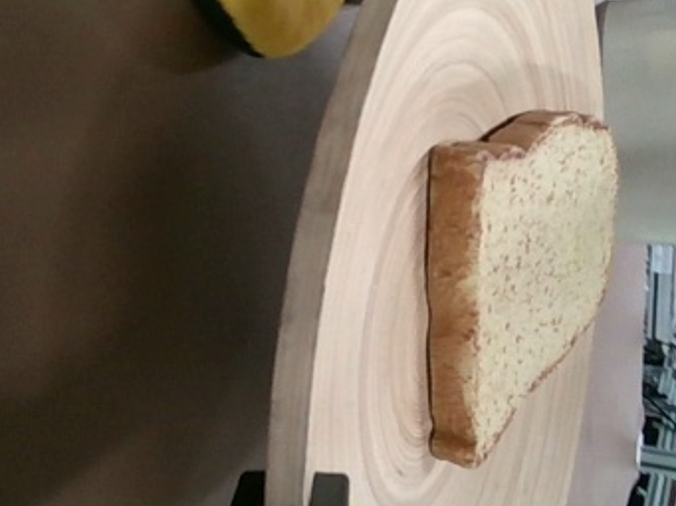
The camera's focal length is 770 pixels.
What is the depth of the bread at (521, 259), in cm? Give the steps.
Physical size ≈ 10.9 cm
Endpoints: (521, 116), (521, 403)
Apparent size = 403 - 116 = 287 px
Distance = focal length · physical size / apparent size = 770 · 10.9 / 287 = 29.2 cm
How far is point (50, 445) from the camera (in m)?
0.200
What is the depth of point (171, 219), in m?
0.237
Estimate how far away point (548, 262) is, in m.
0.298
